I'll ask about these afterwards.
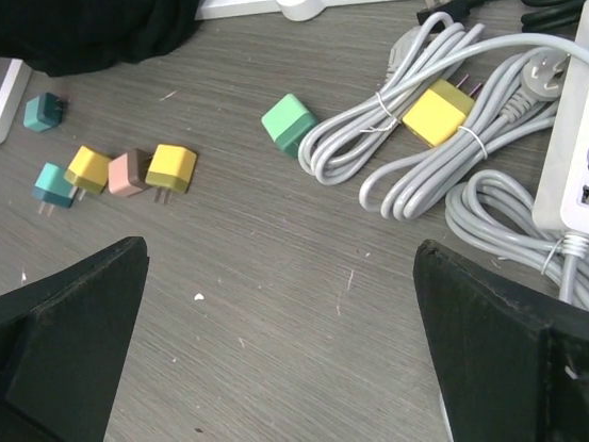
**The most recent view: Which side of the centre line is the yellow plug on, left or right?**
Right.

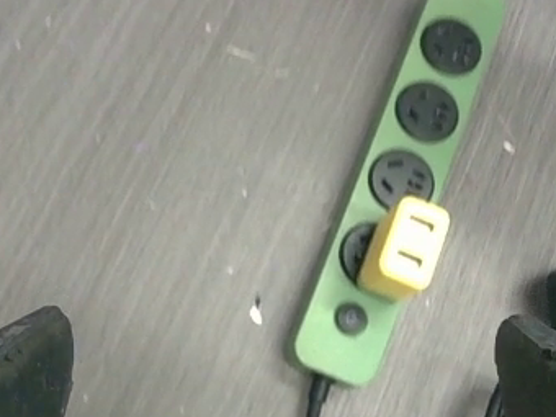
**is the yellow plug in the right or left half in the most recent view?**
Right.

